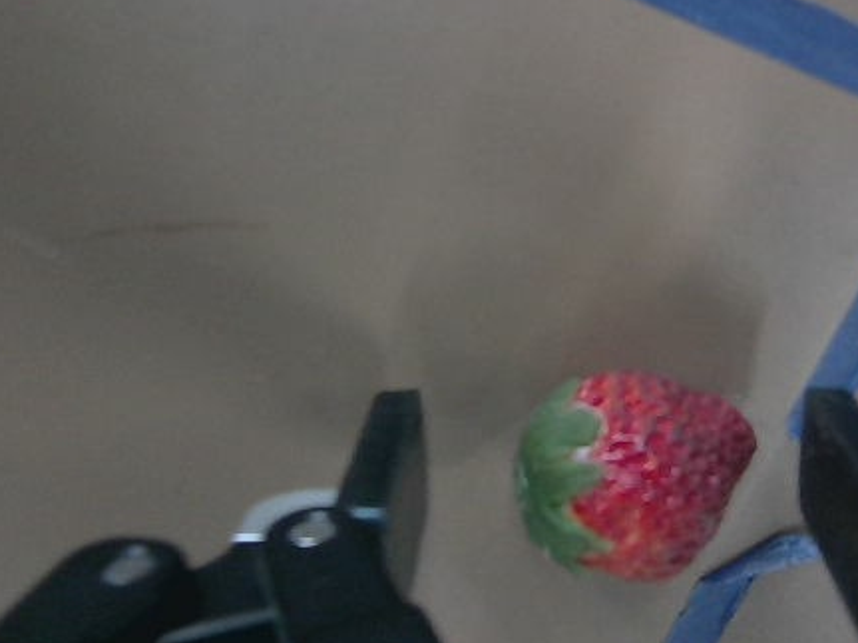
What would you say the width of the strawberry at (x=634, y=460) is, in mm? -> 31 mm
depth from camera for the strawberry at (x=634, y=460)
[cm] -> 13.2 cm
